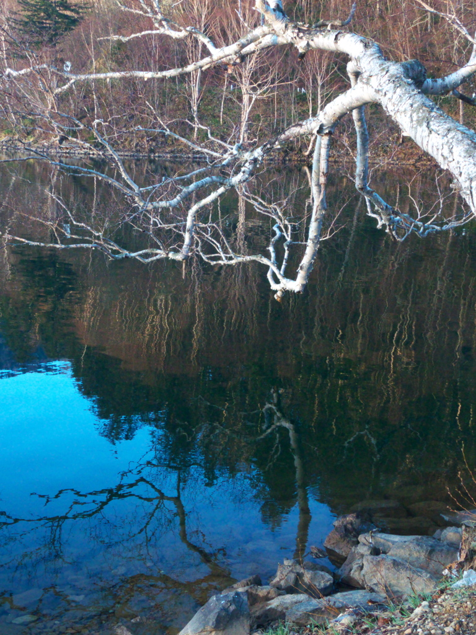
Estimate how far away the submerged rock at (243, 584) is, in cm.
465.4
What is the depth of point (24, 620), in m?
4.41
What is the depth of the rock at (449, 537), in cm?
510.5
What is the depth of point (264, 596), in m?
4.32
